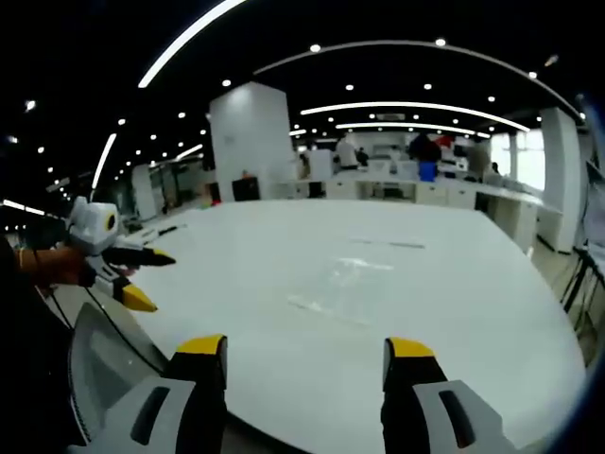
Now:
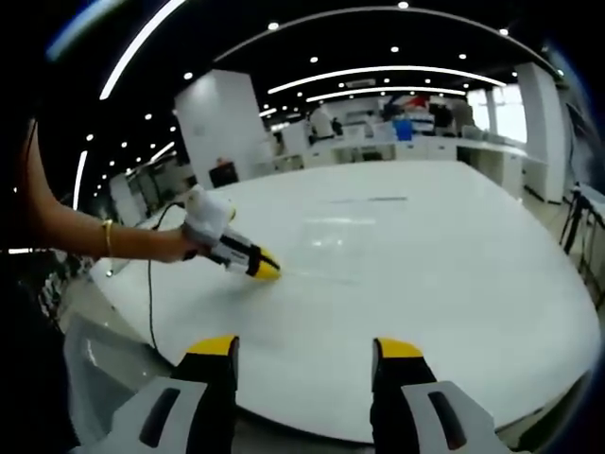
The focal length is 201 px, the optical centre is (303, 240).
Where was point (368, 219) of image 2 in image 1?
[384, 263]
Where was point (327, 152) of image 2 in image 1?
[350, 184]
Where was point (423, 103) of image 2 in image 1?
[449, 143]
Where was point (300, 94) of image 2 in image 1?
[331, 119]
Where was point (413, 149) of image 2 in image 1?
[434, 191]
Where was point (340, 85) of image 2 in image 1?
[371, 116]
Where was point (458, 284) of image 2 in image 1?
[458, 336]
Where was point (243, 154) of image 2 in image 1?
[268, 171]
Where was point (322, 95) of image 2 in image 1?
[352, 123]
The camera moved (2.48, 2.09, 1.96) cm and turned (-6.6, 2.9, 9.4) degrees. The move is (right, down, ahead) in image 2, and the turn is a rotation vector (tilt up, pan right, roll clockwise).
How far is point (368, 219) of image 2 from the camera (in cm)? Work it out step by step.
Same point in image 1: (384, 263)
Lens distortion: small
Corrected for the turn = (384, 263) rotated by (6.6, -2.9, -9.4) degrees = (373, 227)
Disparity in y = 227 − 219 = 8 px, too small to triangulate
Estimated depth ≈ 47.1 cm
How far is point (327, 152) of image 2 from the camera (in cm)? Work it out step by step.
Same point in image 1: (350, 184)
Lens distortion: too large to triangulate
Estimated depth ≈ 216.7 cm
